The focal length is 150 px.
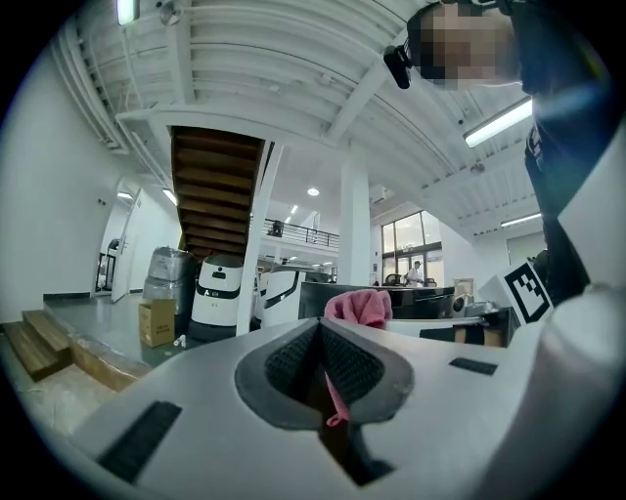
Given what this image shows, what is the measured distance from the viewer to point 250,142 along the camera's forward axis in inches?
62.27

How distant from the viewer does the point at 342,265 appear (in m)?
1.42

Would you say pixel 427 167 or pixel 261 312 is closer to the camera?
pixel 261 312

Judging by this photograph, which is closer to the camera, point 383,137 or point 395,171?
point 383,137

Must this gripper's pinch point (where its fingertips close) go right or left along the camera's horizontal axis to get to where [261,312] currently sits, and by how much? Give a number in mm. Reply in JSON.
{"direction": "left", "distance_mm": 595}

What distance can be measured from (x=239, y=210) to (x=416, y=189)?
9.879ft

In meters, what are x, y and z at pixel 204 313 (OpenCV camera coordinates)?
(-1.339, 0.836, 1.449)

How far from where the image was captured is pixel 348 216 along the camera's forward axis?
4.833 ft

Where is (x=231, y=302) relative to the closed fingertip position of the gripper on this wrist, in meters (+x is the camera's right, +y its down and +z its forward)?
(-1.043, 0.650, 1.498)

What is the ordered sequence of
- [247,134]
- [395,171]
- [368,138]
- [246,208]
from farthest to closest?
[246,208], [395,171], [368,138], [247,134]

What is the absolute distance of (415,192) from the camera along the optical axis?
213.3 centimetres

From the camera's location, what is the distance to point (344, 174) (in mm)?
1691

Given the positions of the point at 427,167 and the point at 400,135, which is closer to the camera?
the point at 400,135

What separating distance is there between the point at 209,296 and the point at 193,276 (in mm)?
566

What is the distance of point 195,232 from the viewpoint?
229.2cm

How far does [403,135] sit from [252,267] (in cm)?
224.3

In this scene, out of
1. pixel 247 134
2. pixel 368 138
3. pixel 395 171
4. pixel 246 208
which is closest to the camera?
pixel 247 134

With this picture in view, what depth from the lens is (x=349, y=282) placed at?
1.27 m

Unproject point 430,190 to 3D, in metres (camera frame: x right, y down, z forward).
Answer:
(2.016, -0.954, 2.116)

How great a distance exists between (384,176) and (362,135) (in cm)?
64.5

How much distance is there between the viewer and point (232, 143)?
1496 mm

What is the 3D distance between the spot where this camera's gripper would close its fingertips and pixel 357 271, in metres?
1.25

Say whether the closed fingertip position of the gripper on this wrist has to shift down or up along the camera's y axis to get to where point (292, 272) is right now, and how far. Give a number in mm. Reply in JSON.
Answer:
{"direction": "down", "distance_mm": 247}

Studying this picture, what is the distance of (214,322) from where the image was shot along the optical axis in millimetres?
1467

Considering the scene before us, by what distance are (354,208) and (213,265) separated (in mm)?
1778

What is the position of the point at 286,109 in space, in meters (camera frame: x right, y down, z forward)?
(-0.329, -1.519, 1.290)

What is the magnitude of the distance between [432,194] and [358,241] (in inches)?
77.71
